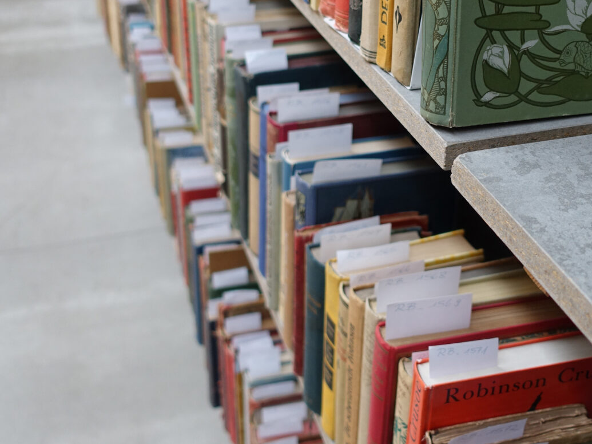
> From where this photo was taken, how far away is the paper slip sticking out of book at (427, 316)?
roughly 63.6 cm
